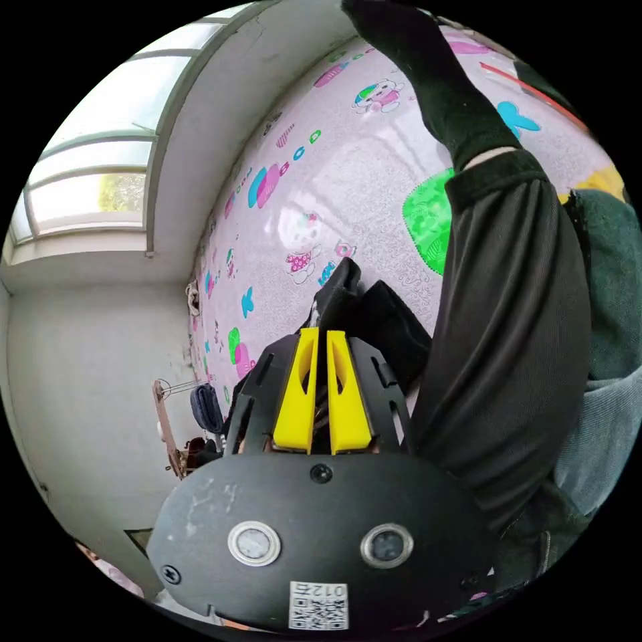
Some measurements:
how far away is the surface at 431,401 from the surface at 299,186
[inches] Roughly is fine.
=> I get 19 inches.
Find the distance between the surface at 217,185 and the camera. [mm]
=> It's 863 millimeters away.
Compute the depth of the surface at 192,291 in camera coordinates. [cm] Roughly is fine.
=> Looks like 125 centimeters.
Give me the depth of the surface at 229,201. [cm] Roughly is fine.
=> It's about 75 centimeters away.
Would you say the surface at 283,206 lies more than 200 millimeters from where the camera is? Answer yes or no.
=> Yes.
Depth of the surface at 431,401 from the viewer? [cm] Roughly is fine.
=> The surface at 431,401 sits about 14 centimeters away.
